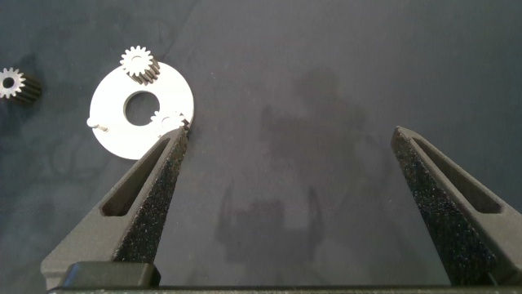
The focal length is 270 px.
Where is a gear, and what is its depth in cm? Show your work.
Position in the image: (140, 64)
Edge pixels: (127, 74), (152, 56)
Size in pixels = √((152 − 127)² + (74 − 56)²) = 31 px
True size ≈ 3.9 cm
Depth = focal length × true size ÷ size in pixels = 270 × 3.9 ÷ 31 = 34.0 cm
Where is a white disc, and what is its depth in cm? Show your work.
Position in the image: (127, 139)
Edge pixels: (95, 135), (181, 76)
Size in pixels = √((181 − 95)² + (135 − 76)²) = 104 px
True size ≈ 13.8 cm
Depth = focal length × true size ÷ size in pixels = 270 × 13.8 ÷ 104 = 35.8 cm
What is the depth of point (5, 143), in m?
0.351
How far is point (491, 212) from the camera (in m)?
0.078
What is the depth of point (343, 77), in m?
0.368
